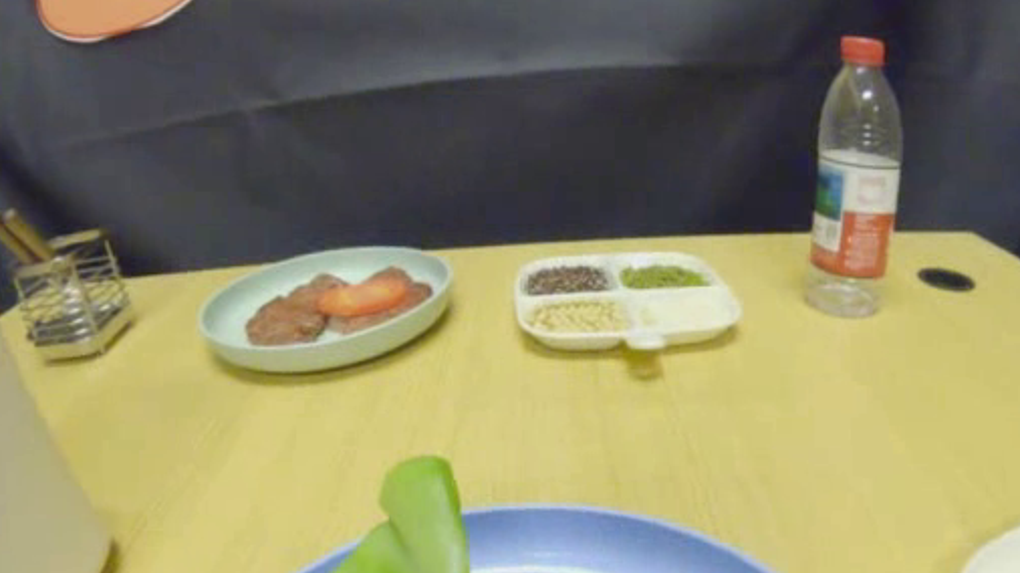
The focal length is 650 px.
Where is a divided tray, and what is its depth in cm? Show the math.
Pixel: (627, 303)
Edge pixels: (515, 301), (736, 301)
Size in pixels = 736 - 515 = 221 px
Real size: about 16.6 cm
Depth = focal length * real size / size in pixels = 650 * 16.6 / 221 = 48.8 cm
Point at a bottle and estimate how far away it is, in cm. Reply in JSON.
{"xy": [857, 180], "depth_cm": 39.0}
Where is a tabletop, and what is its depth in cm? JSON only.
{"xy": [777, 418], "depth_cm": 33.4}
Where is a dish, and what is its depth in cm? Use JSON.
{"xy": [323, 309], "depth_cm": 50.4}
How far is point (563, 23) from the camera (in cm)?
64.4
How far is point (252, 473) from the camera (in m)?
0.339
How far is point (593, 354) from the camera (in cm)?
43.1
